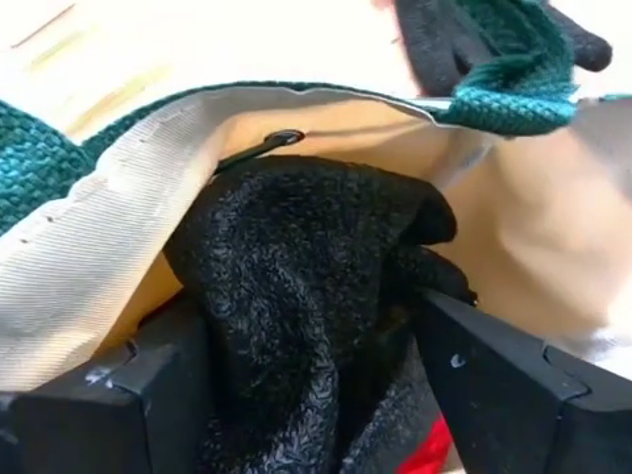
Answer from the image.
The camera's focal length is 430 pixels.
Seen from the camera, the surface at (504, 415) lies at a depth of 0.071 meters.
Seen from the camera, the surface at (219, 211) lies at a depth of 0.087 meters.
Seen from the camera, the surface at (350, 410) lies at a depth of 0.100 meters.
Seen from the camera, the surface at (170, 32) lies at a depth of 0.248 meters.
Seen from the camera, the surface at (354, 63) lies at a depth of 0.267 meters.
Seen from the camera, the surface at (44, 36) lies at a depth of 0.232 meters.
